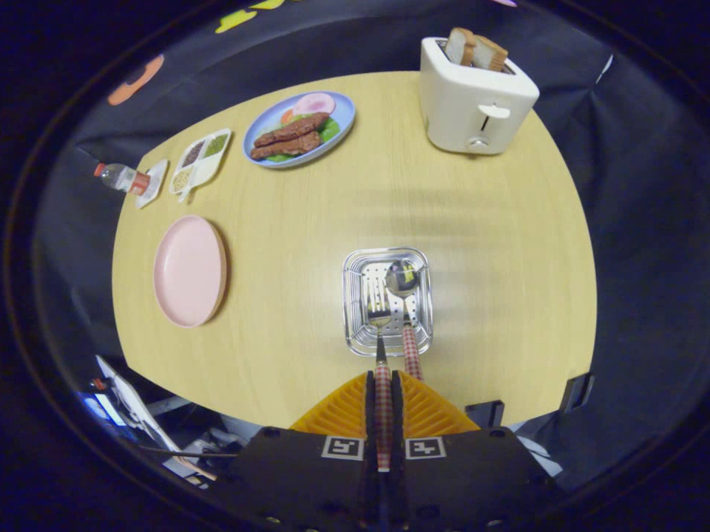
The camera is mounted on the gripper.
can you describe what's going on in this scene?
a gripper with yellow fingers is holding a utensil with a red and white checkered handle over a metal basket on a light wood table. around the table there's a white toaster with bread, a blue plate of meat and vegetables, an empty pink plate, a white divided tray and a small bottle with a red cap. dark fabric surrounds the table.
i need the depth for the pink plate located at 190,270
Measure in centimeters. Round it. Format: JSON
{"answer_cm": 35}
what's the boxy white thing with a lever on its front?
a toaster with bread in it
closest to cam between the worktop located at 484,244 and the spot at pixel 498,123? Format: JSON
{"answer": "spot at pixel 498,123"}
